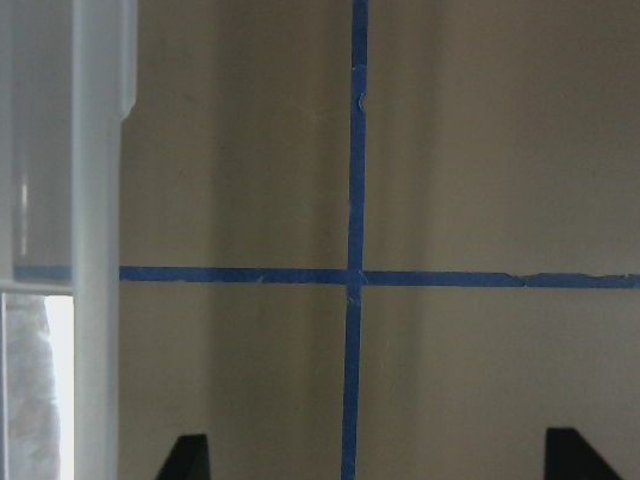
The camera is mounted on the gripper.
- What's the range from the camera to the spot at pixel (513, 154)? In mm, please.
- 360 mm
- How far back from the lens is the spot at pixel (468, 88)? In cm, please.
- 35.5 cm
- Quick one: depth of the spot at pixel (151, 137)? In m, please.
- 0.356 m
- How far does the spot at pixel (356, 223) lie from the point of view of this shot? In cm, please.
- 36.4 cm
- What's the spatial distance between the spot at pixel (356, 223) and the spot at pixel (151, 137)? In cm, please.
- 14.2 cm
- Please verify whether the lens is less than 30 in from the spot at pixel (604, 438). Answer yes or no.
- yes
